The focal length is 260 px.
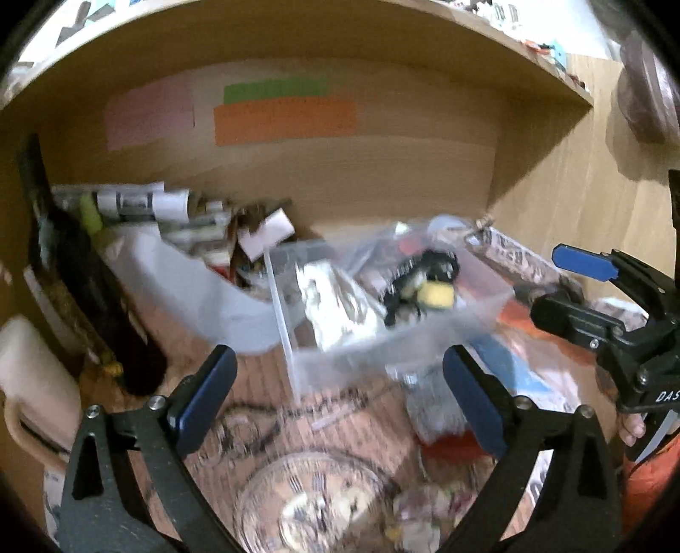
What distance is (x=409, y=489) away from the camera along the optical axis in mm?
150

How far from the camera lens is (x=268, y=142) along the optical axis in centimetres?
33.2

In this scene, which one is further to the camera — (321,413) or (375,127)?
(375,127)

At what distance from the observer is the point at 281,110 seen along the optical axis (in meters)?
0.310

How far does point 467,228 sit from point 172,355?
58.3cm

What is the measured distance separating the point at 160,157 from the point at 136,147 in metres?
0.048

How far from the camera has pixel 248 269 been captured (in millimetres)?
337

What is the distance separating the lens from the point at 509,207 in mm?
446

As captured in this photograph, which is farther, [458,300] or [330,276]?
[458,300]

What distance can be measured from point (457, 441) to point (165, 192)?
357mm

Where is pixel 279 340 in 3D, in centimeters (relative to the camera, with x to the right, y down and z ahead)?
(-6.9, 7.2, 28.5)

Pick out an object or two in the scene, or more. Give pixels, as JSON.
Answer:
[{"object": "dark bottle", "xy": [72, 272]}, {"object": "clear plastic bin", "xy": [298, 340]}]

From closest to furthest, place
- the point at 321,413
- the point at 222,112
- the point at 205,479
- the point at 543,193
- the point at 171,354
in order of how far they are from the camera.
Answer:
the point at 205,479, the point at 321,413, the point at 171,354, the point at 222,112, the point at 543,193

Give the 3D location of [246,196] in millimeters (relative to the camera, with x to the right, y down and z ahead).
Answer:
(-142, -120, 366)

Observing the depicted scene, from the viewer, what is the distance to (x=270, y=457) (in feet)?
0.580

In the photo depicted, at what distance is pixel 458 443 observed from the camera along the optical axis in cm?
16.9

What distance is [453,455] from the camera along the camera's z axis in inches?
6.64

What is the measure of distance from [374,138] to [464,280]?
257 millimetres
